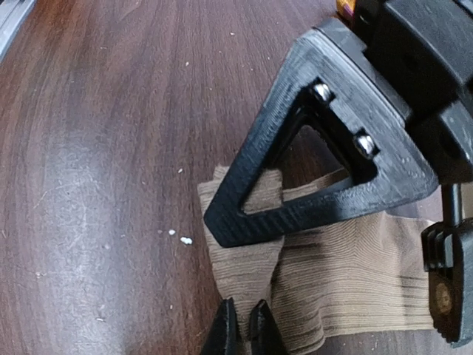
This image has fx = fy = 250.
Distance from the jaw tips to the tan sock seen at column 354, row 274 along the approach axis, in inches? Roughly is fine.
1 inch

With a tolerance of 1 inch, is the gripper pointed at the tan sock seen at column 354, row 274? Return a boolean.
false

